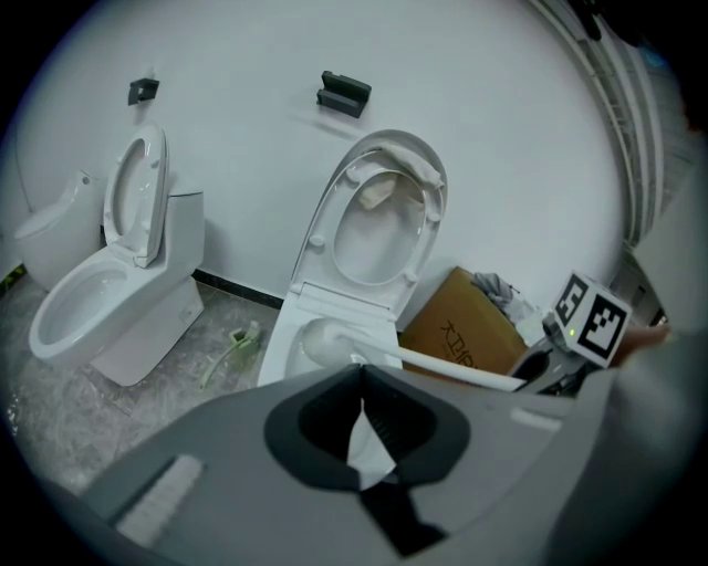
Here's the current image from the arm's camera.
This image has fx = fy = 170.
Along the camera's viewing axis, the spot at pixel (x=401, y=243) is 507 millimeters out.
The spot at pixel (x=401, y=243) lies at a distance from the spot at pixel (x=216, y=238) of about 864 millimeters.
Measured point to point, the spot at pixel (x=467, y=331) and the spot at pixel (x=349, y=182) are 707 millimeters apart.
The spot at pixel (x=349, y=182) has a depth from the camera of 379 millimeters.
